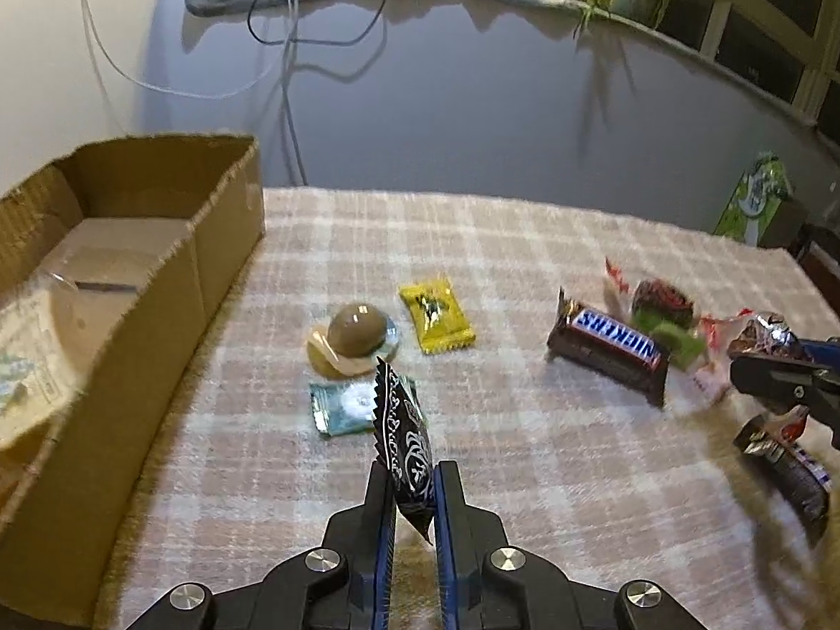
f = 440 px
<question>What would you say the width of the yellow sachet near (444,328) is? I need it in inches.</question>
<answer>1.0 in</answer>
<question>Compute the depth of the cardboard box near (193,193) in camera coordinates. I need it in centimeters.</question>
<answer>24.8 cm</answer>
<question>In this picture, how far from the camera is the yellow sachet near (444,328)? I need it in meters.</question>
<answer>0.217 m</answer>
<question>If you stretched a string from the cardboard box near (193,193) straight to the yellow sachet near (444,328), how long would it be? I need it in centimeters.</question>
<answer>18.7 cm</answer>
